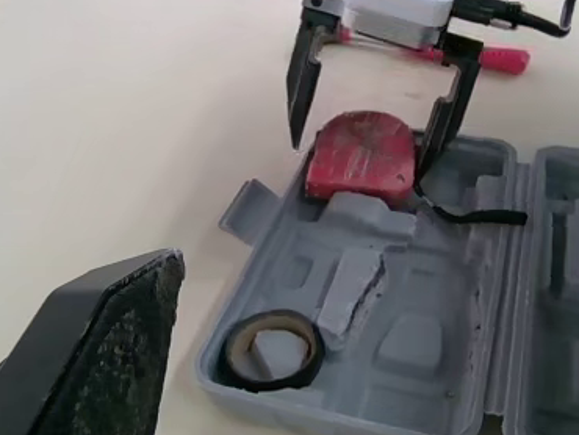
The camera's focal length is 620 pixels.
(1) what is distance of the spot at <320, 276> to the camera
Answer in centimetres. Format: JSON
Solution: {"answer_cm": 29.7}
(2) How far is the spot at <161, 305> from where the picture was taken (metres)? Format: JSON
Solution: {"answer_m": 0.094}
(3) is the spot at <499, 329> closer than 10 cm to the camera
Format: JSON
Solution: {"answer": false}
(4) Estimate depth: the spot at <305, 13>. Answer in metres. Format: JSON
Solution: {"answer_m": 0.312}
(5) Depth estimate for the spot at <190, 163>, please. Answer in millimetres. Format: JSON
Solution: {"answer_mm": 391}
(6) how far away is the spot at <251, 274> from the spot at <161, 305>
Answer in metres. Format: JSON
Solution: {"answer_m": 0.203}
